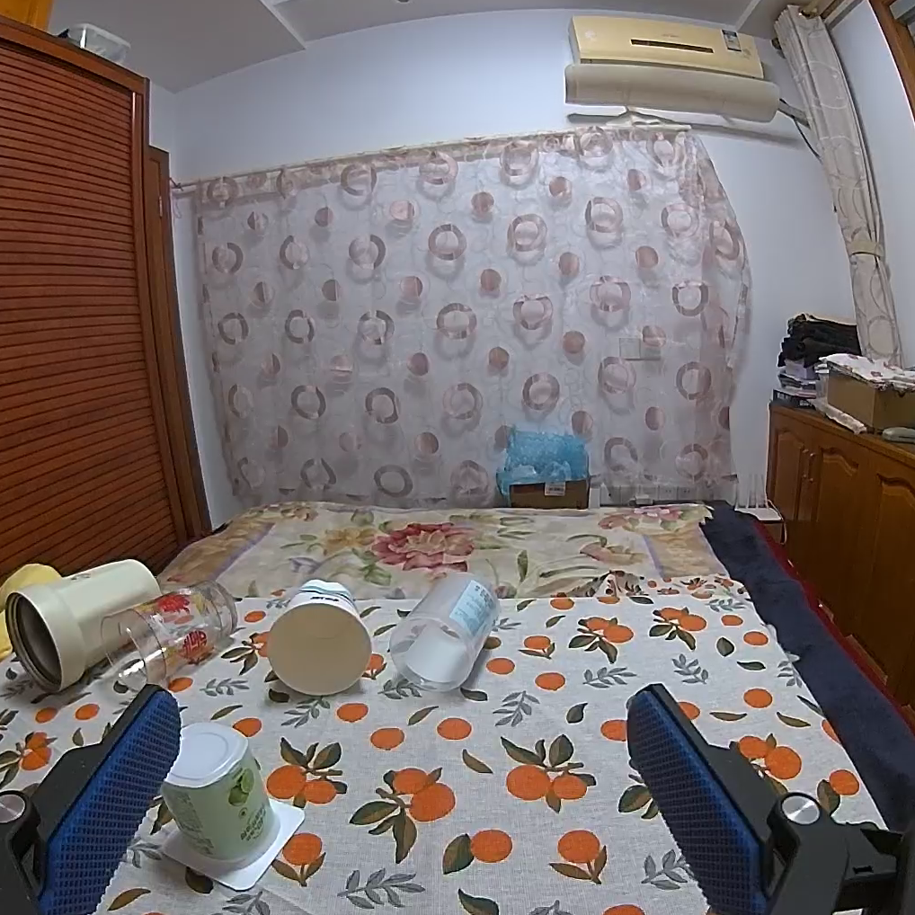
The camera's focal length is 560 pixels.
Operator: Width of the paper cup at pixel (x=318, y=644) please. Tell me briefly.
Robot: 0.07 meters or so.
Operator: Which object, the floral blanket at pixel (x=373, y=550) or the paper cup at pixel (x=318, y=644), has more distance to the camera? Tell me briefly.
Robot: The floral blanket lies farther out.
